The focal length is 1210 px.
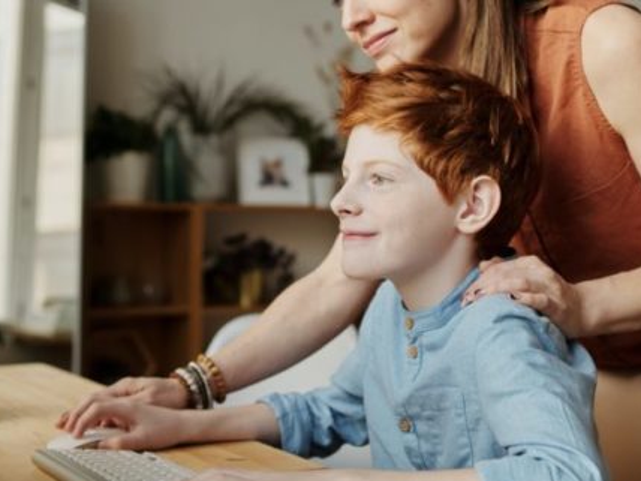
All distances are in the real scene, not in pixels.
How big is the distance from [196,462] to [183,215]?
3617 mm

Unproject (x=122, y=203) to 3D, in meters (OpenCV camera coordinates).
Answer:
(-0.73, -0.14, 4.47)

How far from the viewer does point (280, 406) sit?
1.34 m

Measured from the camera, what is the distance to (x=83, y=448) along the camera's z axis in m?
1.19

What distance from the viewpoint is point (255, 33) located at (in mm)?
4987

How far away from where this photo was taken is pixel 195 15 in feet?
15.9

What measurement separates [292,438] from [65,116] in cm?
316

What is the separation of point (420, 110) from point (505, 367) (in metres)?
0.27

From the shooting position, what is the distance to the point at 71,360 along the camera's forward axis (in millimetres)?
4376

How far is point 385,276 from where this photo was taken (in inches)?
43.3

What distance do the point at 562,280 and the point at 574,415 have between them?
0.19m

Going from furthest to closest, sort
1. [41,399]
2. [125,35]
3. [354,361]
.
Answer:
[125,35], [41,399], [354,361]

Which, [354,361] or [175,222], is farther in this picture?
[175,222]

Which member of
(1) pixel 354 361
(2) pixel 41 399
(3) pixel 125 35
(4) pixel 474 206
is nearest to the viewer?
(4) pixel 474 206

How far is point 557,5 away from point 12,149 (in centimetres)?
322

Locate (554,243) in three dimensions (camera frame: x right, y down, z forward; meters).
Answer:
(0.25, 0.00, 1.30)

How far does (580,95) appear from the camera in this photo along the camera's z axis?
120cm

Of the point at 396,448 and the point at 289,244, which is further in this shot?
the point at 289,244

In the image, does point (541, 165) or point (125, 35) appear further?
point (125, 35)

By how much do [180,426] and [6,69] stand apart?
10.3 ft

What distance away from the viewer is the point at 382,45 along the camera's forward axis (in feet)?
4.16

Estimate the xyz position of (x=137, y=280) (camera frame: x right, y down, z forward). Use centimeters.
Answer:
(-72, 16, 473)

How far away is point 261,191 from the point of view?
15.8 feet
